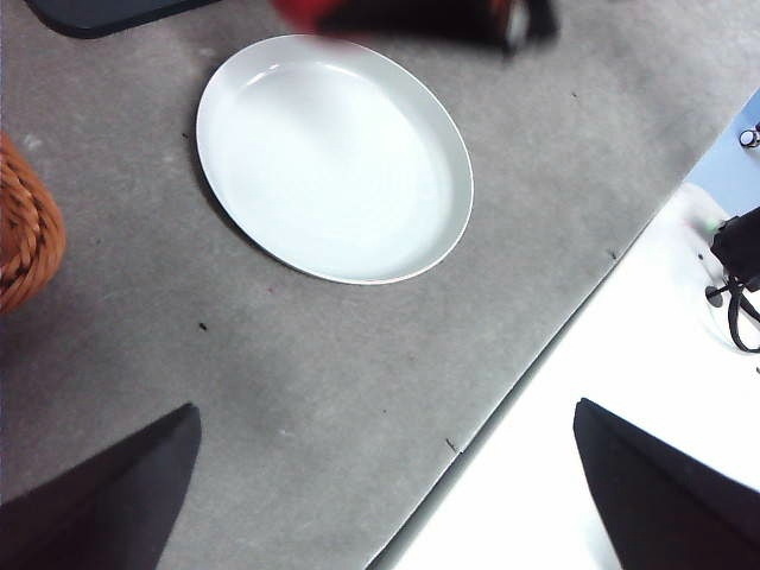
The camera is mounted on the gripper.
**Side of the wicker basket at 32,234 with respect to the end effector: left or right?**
Left.

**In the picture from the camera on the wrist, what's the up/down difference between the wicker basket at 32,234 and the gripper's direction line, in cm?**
1.4 cm up.

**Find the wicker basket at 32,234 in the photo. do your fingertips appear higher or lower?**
Lower.

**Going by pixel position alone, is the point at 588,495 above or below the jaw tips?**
Below.

